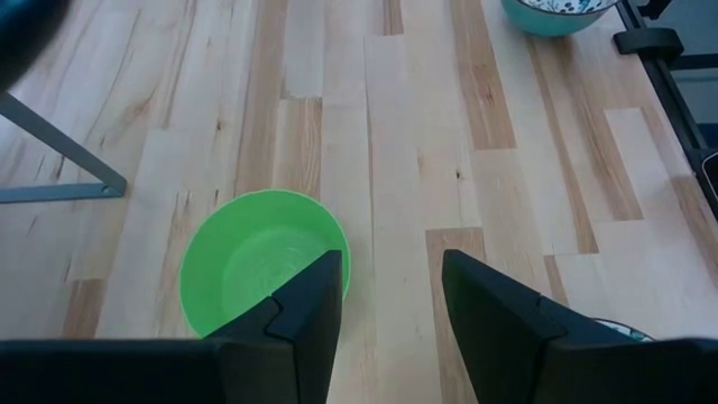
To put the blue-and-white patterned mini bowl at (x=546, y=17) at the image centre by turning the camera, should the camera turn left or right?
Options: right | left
right

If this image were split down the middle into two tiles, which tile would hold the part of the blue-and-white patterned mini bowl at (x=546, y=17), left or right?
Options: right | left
right

